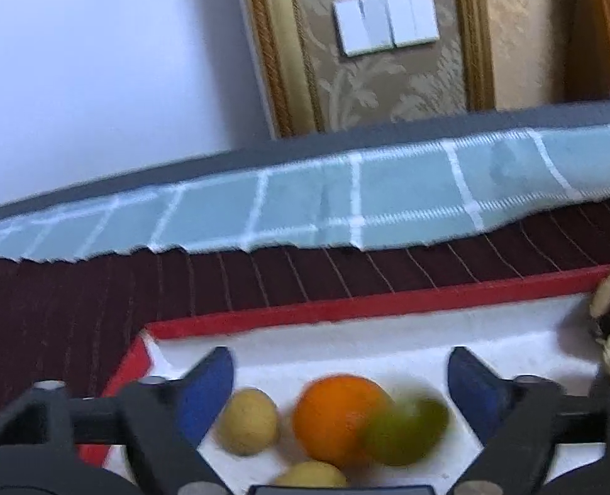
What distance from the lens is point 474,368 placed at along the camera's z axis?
0.117 meters

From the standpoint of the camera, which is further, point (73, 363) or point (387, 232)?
point (387, 232)

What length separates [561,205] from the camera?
31.0 centimetres

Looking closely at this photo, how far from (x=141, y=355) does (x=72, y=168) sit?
70.1 cm

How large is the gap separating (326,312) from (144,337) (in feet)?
0.327

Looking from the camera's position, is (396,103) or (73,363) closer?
(73,363)

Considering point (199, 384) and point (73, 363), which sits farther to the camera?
point (73, 363)

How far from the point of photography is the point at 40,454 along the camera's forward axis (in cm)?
6.5

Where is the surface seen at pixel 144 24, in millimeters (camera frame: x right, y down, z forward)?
(-281, -380, 713)

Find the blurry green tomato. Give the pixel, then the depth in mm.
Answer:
(404,431), 163 mm

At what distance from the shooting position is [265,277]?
325 millimetres

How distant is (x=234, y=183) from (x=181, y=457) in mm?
415

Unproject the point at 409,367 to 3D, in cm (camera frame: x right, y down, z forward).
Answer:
(5.3, 6.1, 23.0)

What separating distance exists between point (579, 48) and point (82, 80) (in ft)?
3.207

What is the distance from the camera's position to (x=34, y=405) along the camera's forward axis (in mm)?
84

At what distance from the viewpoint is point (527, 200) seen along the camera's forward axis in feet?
1.127

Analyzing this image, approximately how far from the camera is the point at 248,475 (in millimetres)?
197

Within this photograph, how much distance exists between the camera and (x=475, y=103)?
31.75 inches
